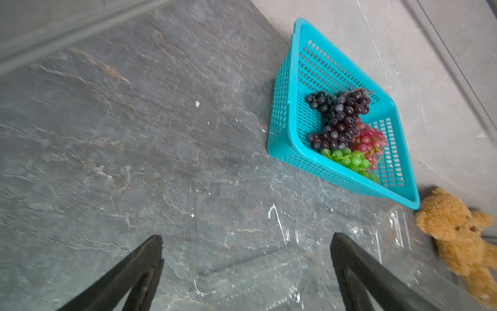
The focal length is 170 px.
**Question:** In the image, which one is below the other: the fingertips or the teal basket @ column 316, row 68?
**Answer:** The fingertips appear below the teal basket @ column 316, row 68 in the image.

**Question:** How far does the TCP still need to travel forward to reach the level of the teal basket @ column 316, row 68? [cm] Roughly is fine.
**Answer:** 36 cm or so.

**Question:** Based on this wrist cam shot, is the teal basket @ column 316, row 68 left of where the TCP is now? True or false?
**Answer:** False.

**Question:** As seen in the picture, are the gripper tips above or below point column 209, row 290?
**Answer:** In the picture, the gripper tips are above point column 209, row 290.

